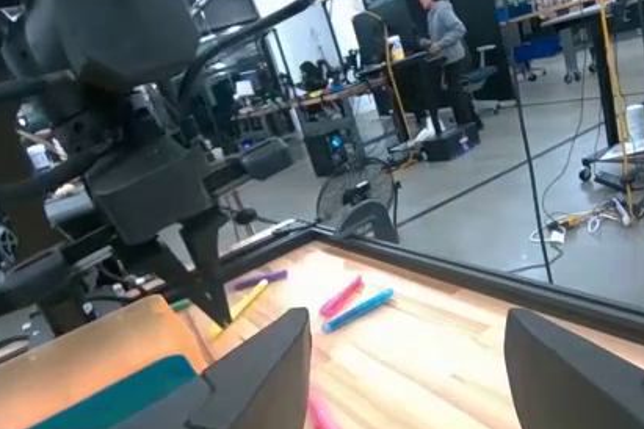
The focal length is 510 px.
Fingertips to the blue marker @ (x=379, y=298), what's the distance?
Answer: The distance separating the blue marker @ (x=379, y=298) from the fingertips is 44.1 cm.
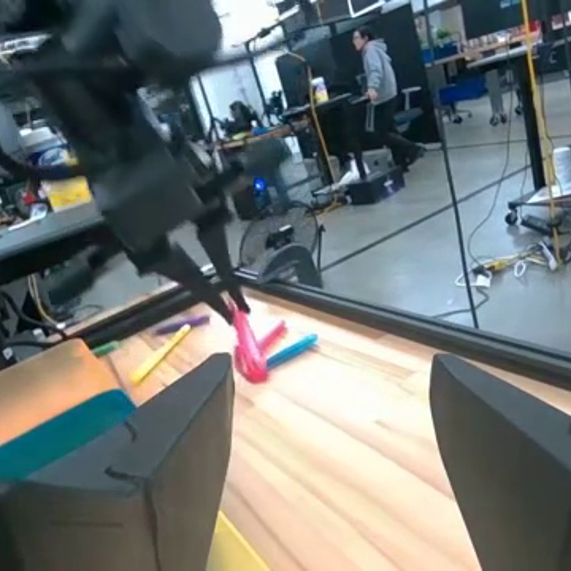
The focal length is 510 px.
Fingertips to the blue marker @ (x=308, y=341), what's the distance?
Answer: The distance separating the blue marker @ (x=308, y=341) from the fingertips is 44.3 cm.
